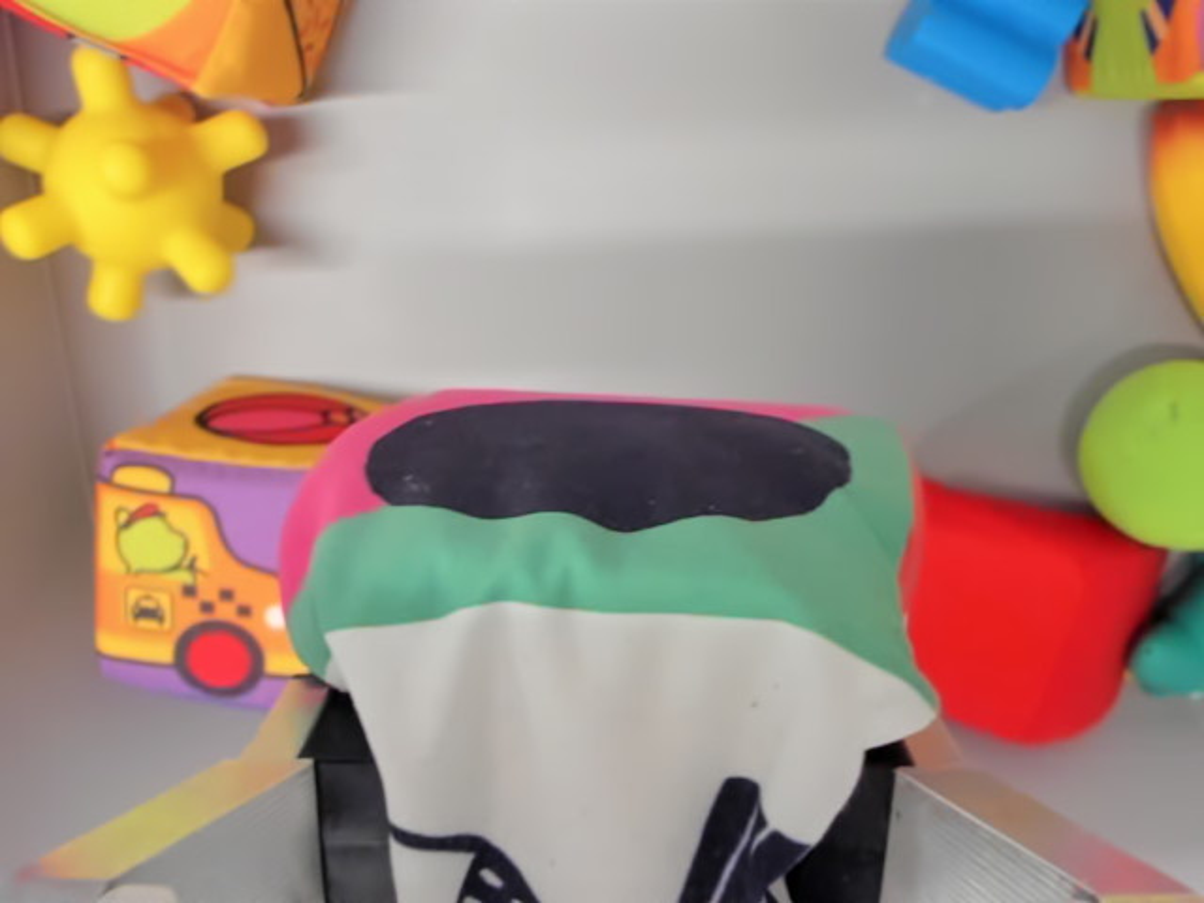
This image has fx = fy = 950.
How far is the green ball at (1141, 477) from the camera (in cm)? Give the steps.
Actual size ≈ 5.4 cm
Edges: (1141, 371), (1141, 540)
Size in the image = 540 - 371 = 169 px
Depth = focal length · actual size / size in the image = 950 · 5.4 / 169 = 30.4 cm
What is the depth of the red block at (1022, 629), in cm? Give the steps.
Actual size ≈ 7.8 cm
Edges: (1001, 735), (1047, 509)
Size in the image = √((1047 - 1001)² + (735 - 509)²) = 231 px
Depth = focal length · actual size / size in the image = 950 · 7.8 / 231 = 32.1 cm
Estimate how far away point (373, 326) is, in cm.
33.0
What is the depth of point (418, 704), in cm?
8.1
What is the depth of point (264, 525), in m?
0.266
